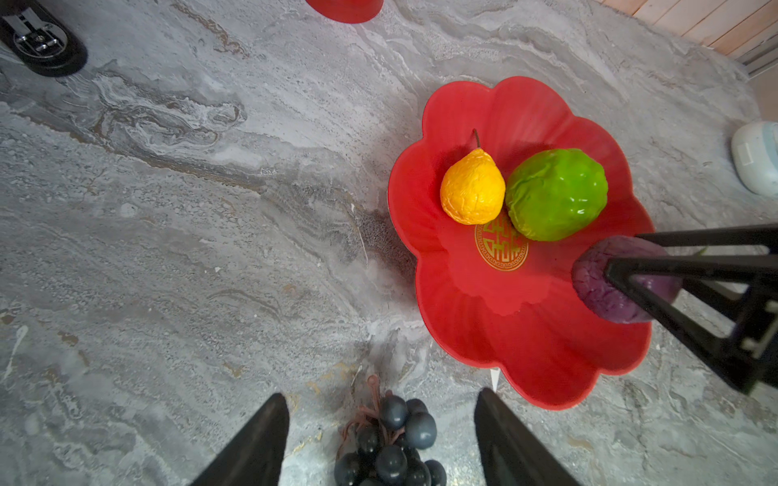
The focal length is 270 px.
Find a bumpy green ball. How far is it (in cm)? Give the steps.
Pixel: (557, 186)
Opposite edges: (535, 154), (577, 231)
Size in pixels = sqrt((577 - 535)**2 + (231 - 154)**2) = 88 px
True size ~ 6.9 cm
Depth = focal length * true size / size in pixels = 270 * 6.9 / 88 = 21.2 cm
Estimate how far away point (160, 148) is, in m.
0.205
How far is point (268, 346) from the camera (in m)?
0.196
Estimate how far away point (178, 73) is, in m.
0.220
